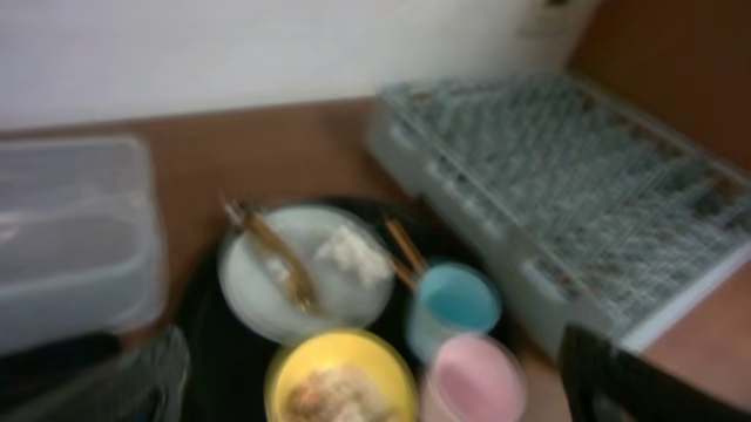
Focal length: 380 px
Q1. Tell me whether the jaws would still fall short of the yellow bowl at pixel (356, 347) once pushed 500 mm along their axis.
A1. no

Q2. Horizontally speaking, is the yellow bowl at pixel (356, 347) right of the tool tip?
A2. no

